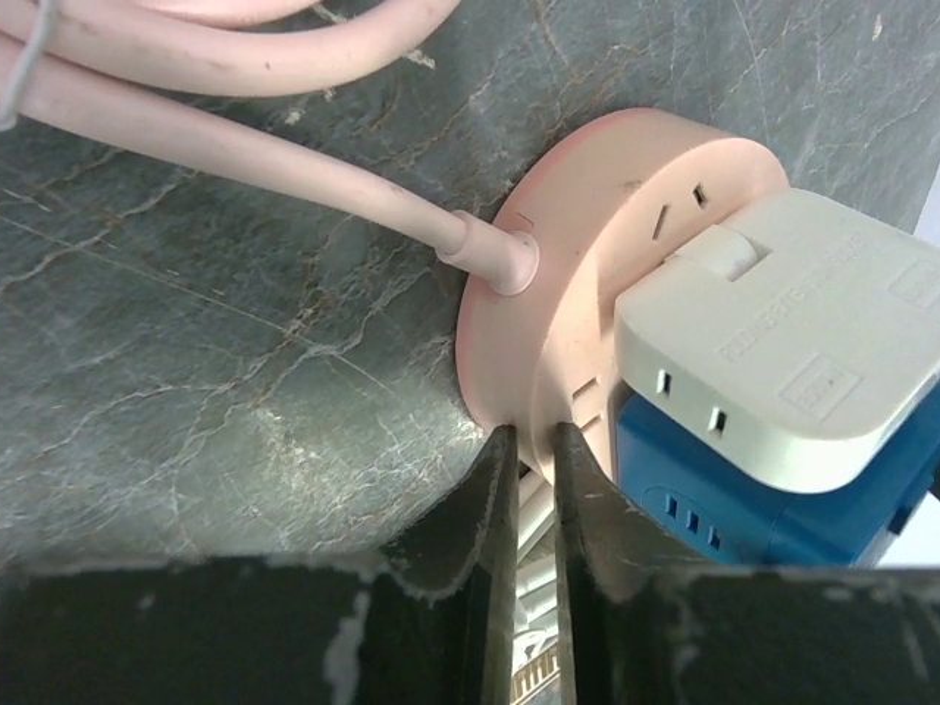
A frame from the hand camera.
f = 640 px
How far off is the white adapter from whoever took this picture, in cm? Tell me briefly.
It's 12.4 centimetres away.
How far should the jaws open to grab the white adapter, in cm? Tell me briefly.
5.5 centimetres
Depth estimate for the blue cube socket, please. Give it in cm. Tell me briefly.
About 12.9 centimetres from the camera.
